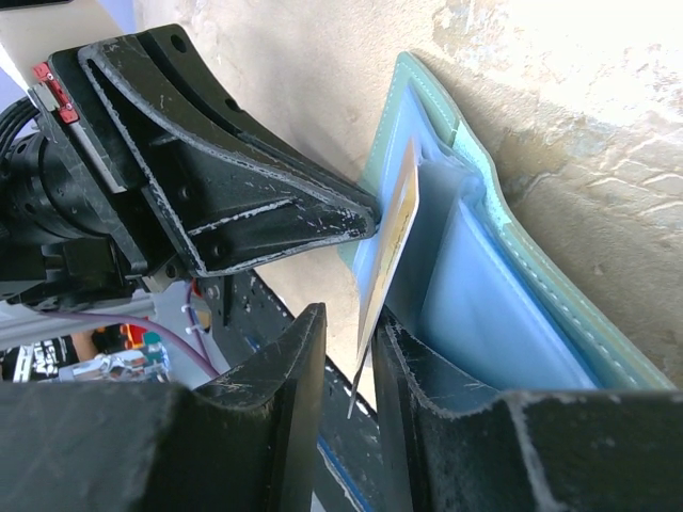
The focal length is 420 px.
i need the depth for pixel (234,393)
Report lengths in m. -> 0.071 m
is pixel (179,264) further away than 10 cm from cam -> yes
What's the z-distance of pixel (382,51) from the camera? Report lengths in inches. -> 6.7 in
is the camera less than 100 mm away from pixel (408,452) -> yes
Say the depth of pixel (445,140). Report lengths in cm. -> 14.1 cm
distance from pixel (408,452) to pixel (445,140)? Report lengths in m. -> 0.105 m
